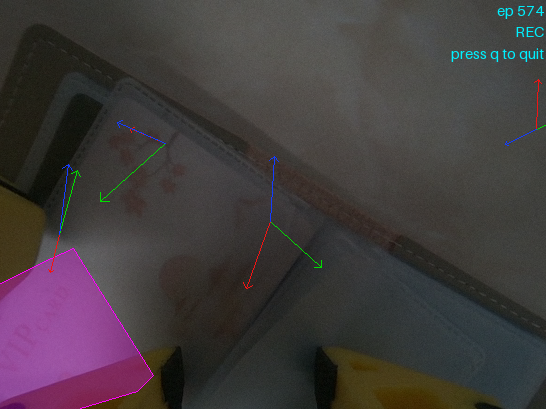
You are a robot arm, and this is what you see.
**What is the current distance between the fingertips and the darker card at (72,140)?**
0.075m

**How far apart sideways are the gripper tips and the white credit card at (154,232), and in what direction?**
0.025m left

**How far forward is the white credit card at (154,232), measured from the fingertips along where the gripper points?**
0.017m

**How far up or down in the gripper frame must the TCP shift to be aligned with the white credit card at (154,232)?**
0.029m up

